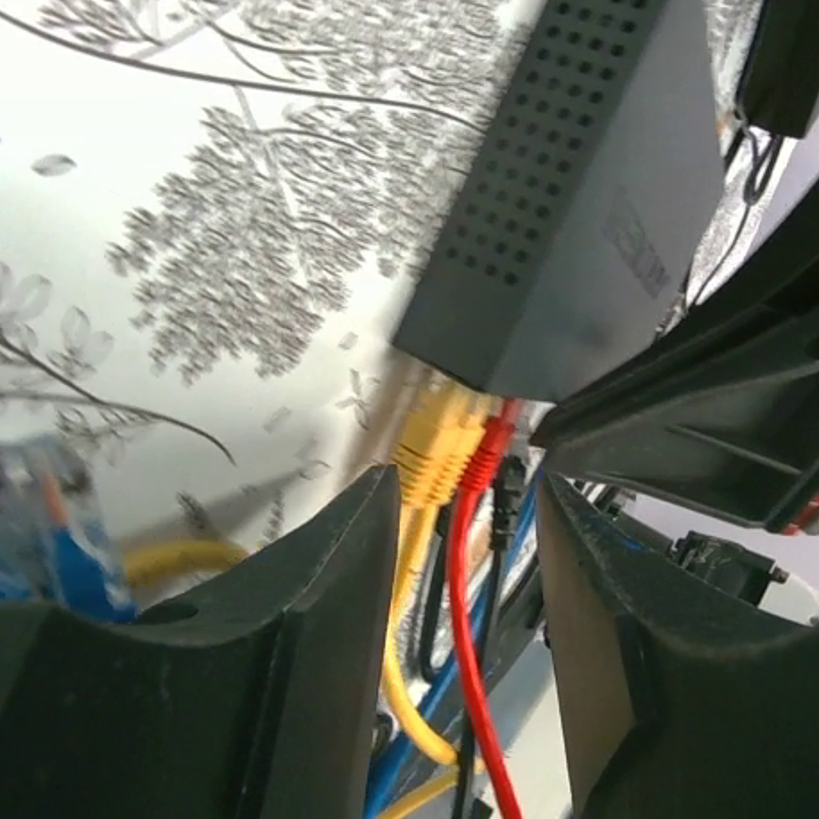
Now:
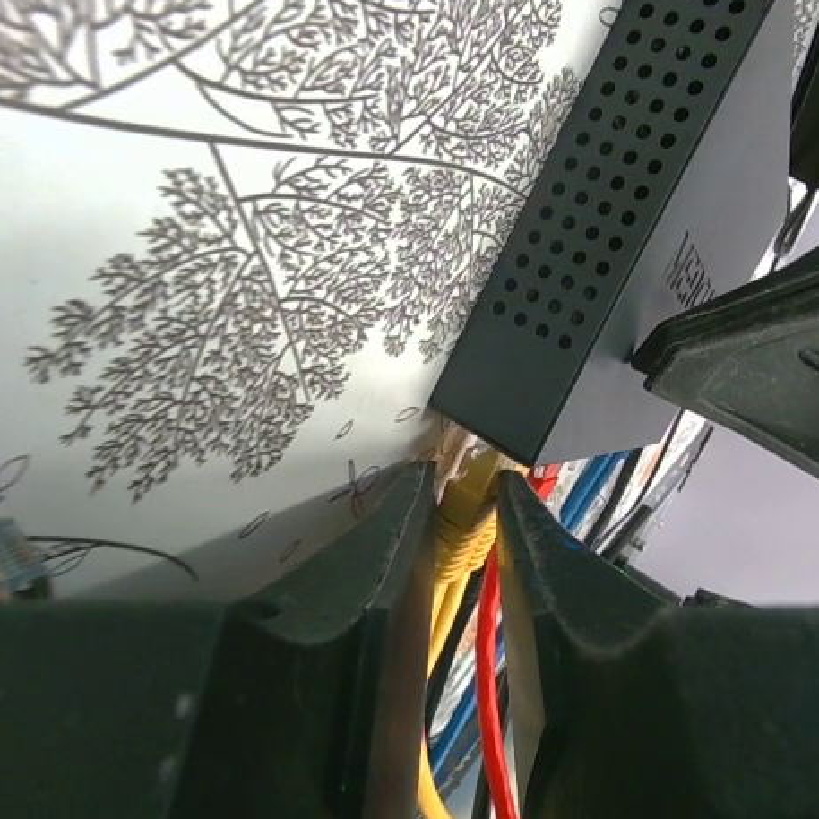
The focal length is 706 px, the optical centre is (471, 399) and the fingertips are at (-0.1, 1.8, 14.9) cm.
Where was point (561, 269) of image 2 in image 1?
[506, 215]
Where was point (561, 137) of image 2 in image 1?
[510, 91]
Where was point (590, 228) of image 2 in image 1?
[530, 177]
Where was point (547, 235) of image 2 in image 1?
[493, 186]
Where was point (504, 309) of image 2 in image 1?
[456, 253]
